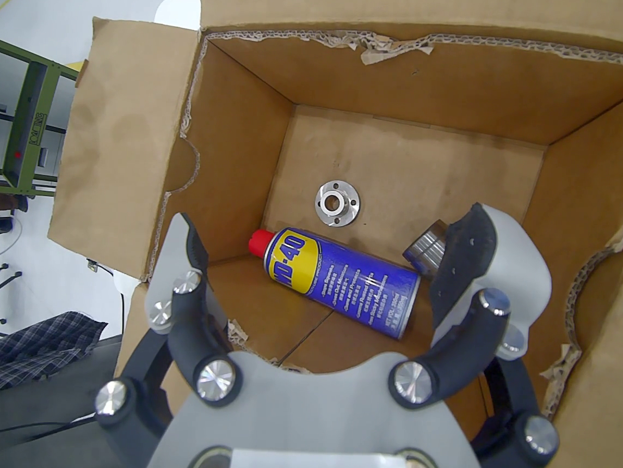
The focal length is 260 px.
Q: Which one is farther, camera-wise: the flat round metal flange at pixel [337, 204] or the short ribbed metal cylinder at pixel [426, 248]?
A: The flat round metal flange.
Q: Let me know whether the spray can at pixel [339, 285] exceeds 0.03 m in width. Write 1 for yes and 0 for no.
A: 1
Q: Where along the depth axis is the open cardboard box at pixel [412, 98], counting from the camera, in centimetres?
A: 22.3 cm.
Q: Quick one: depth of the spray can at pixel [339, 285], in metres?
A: 0.254 m.
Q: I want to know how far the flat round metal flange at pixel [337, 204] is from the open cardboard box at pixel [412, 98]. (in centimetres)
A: 15.2 cm.
